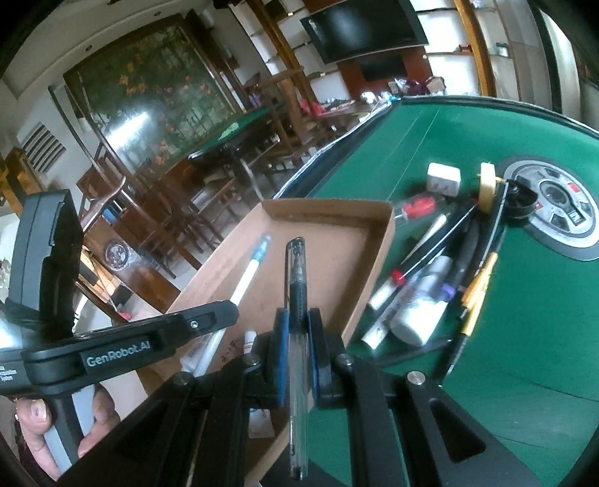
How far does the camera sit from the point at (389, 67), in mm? Estimated at 1696 mm.
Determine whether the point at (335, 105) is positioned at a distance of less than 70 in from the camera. No.
